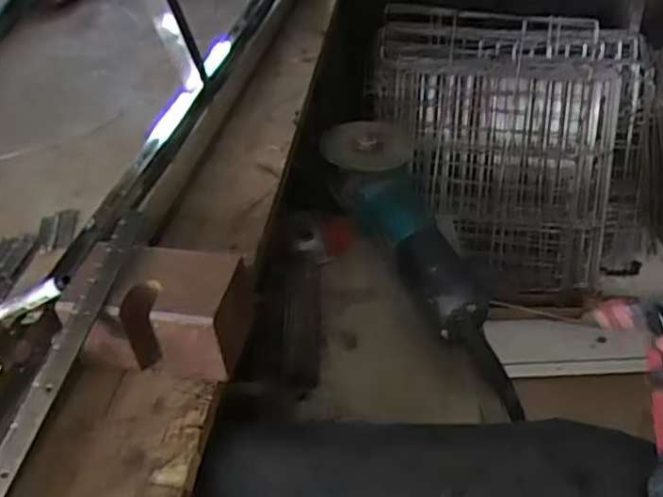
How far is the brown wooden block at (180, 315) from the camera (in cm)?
44.6
